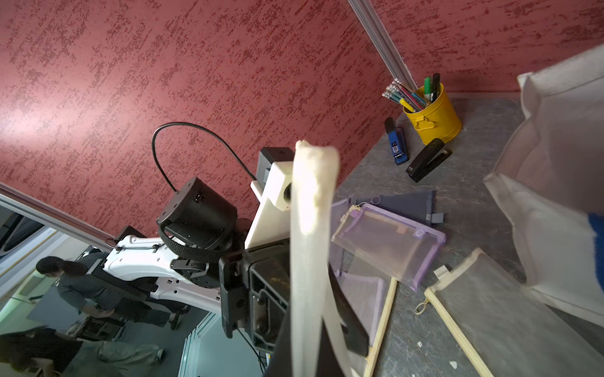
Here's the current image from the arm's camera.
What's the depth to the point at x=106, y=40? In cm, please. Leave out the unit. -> 52.0
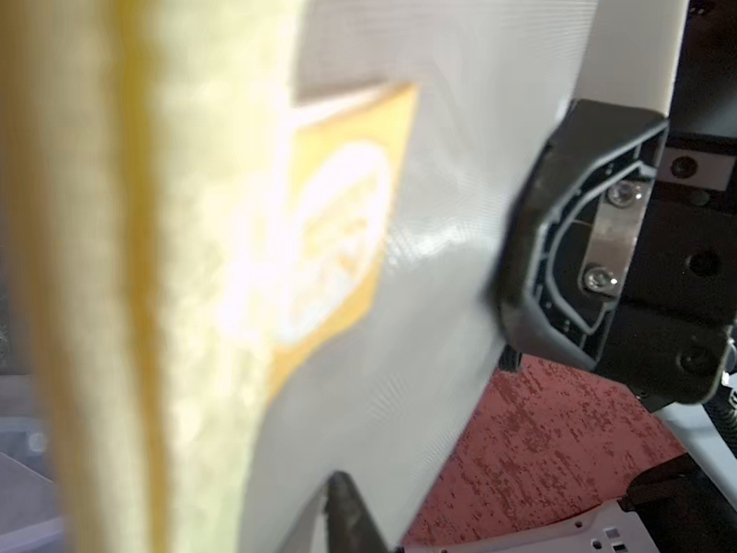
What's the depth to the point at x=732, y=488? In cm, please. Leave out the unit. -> 34.7
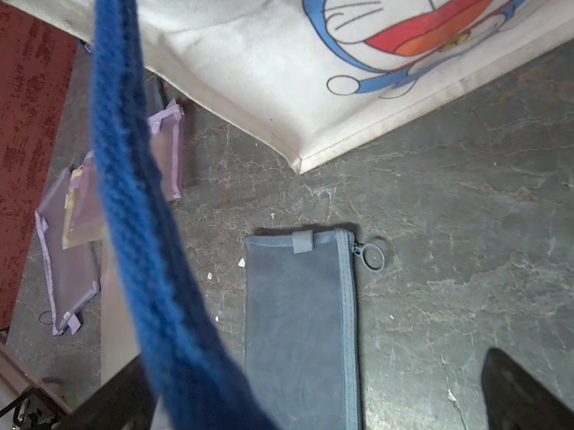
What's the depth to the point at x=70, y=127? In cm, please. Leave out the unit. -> 63.2
